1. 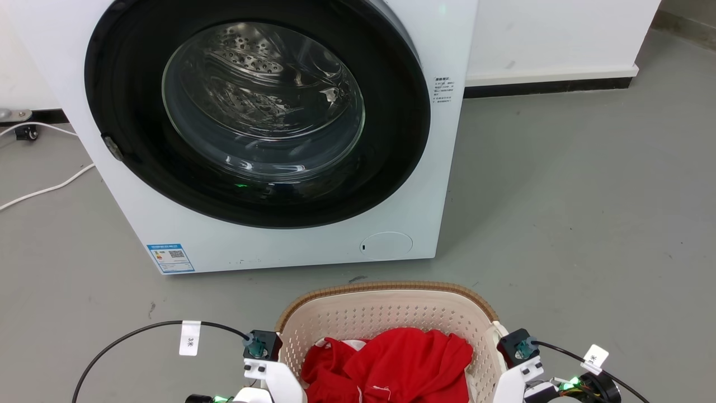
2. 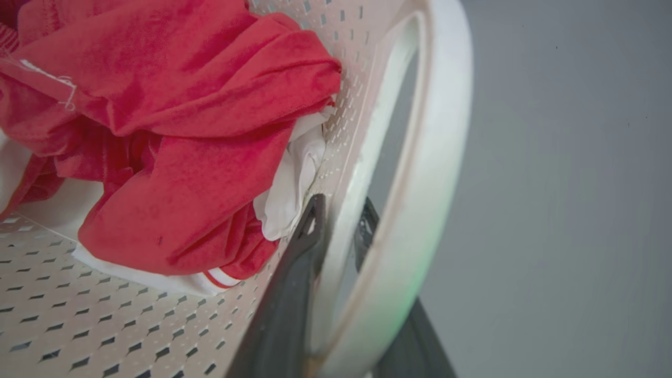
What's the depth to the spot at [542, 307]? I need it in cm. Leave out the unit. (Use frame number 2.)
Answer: 39.4
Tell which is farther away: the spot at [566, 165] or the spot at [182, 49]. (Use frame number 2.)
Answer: spot at [566, 165]
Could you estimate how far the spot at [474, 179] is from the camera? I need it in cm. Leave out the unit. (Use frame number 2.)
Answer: 43.4
